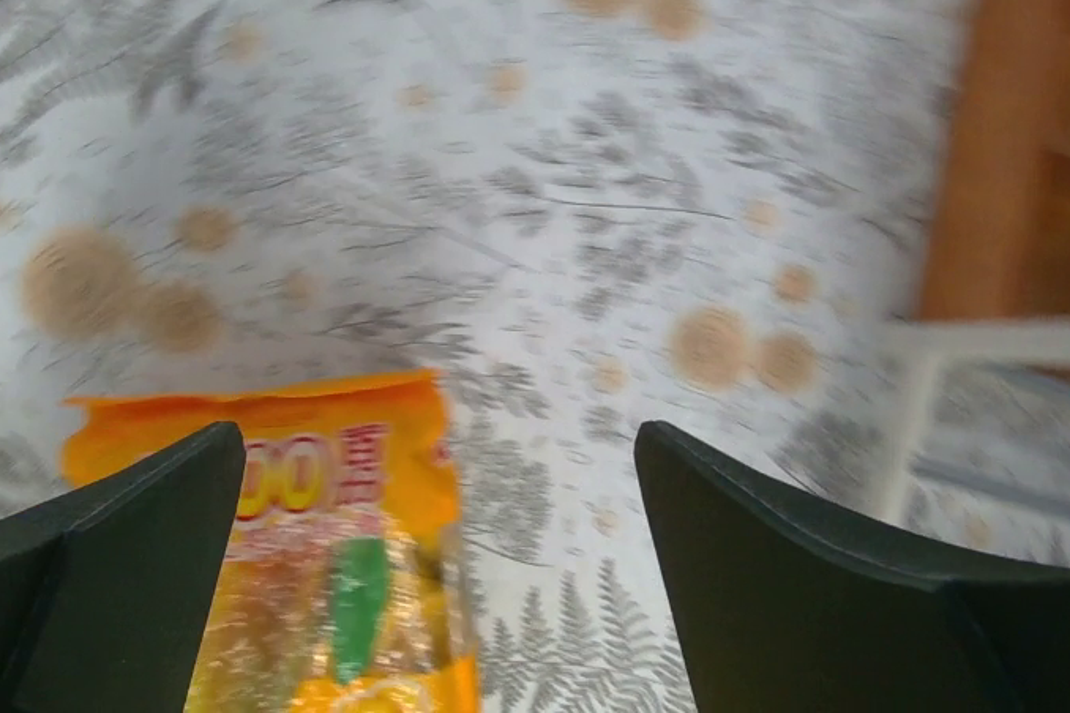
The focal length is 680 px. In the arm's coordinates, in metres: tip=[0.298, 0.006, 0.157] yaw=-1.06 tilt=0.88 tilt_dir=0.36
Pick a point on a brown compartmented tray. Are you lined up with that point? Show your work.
Brown compartmented tray: at (1023, 243)
Where the gripper would land if it went straight down: (401, 393)
Gap right in the picture ≈ 0.272 m
Gap up in the picture ≈ 0.060 m
Picture right, in the arm's axes = (cos(yaw), sin(yaw)) = (cos(-1.06), sin(-1.06)) = (0.489, -0.872)
Picture up, in the arm's axes = (-sin(yaw), cos(yaw)) = (0.872, 0.489)
Move = gap right × picture right + gap up × picture up = 0.272 × (0.489, -0.872) + 0.060 × (0.872, 0.489) = (0.185, -0.208) m
Target = tip + move = (0.298, 0.006) + (0.185, -0.208) = (0.483, -0.202) m
Length of the move = √(0.185² + (-0.208)²) = 0.278 m
Lined up (within 0.02 m)? 0.278 ≥ 0.02, so no
